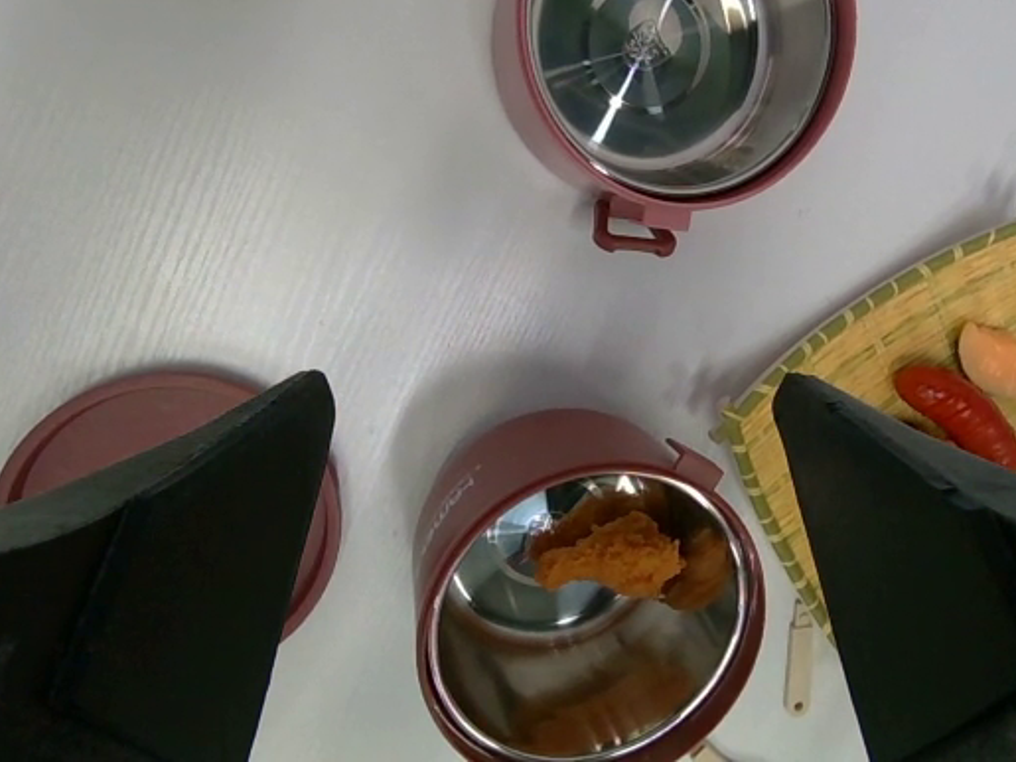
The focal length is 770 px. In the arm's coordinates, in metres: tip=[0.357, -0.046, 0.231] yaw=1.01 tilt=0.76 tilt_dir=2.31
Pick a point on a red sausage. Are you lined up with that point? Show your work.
Red sausage: pixel (945, 397)
Where the gripper would land, going straight down: (447, 270)
Gap right in the picture ≈ 0.260 m
Gap up in the picture ≈ -0.067 m
Picture right, in the arm's axes = (cos(yaw), sin(yaw)) = (cos(1.01), sin(1.01)) = (0.532, 0.847)
Picture up, in the arm's axes = (-sin(yaw), cos(yaw)) = (-0.847, 0.532)
Move = gap right × picture right + gap up × picture up = 0.260 × (0.532, 0.847) + (-0.067) × (-0.847, 0.532) = (0.195, 0.185) m
New position = tip + move = (0.357, -0.046) + (0.195, 0.185) = (0.552, 0.139) m
Length of the move = √(0.195² + 0.185²) = 0.269 m
Lined up (within 0.02 m)? 0.269 ≥ 0.02, so no
